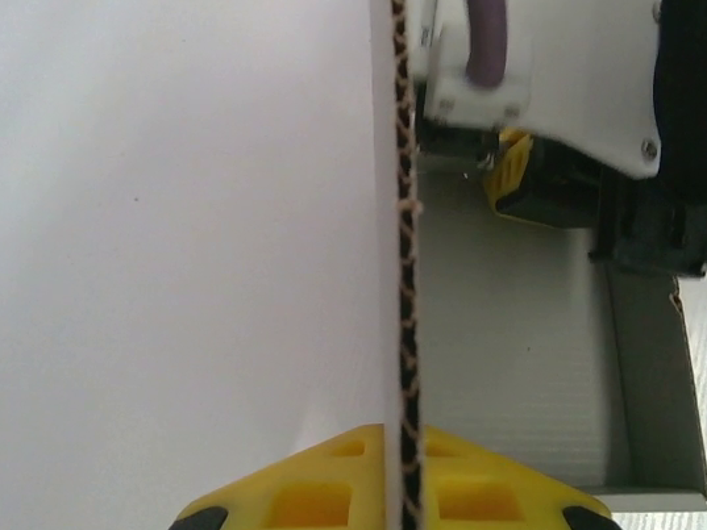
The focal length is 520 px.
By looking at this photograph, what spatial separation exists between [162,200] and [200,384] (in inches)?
3.79

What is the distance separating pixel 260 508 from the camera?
0.07 metres

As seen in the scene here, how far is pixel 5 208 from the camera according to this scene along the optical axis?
0.880 ft

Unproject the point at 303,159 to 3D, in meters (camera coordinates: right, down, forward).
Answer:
(-0.026, -0.055, 0.270)

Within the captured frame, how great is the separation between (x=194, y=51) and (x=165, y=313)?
15.1 centimetres

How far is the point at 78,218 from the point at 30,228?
2.4 centimetres

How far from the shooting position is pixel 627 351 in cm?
22.1

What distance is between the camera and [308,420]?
0.755 ft

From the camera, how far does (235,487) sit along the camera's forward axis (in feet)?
0.23

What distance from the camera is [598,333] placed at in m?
0.23

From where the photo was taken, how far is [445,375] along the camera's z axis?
222 millimetres

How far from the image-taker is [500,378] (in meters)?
0.22

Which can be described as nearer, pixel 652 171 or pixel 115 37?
pixel 652 171

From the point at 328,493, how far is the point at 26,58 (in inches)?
12.81

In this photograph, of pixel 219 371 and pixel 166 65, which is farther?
pixel 166 65

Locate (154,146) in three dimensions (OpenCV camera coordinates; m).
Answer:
(-0.105, -0.063, 0.277)

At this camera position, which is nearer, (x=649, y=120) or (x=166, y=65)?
(x=649, y=120)

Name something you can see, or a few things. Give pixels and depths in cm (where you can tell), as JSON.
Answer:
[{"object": "box floor", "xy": [525, 342], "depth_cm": 22.7}, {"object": "upright wall", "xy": [407, 212]}]
